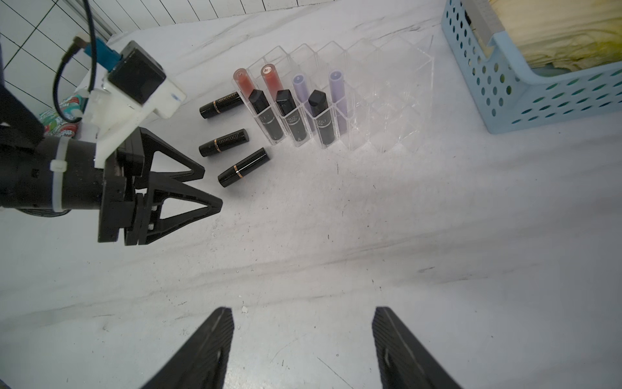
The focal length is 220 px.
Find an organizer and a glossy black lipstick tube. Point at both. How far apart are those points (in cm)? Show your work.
Organizer: at (521, 100), depth: about 20.3 cm
Glossy black lipstick tube: at (258, 158), depth: about 31.4 cm
Offset across the image: about 27.1 cm
Depth offset = 31.4 - 20.3 = 11.1 cm
Total distance = sqrt(offset across the image^2 + depth offset^2) = sqrt(27.1^2 + 11.1^2) = 29.3 cm
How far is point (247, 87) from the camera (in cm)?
27.7
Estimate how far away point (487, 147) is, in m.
0.254
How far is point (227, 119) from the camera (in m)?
0.385
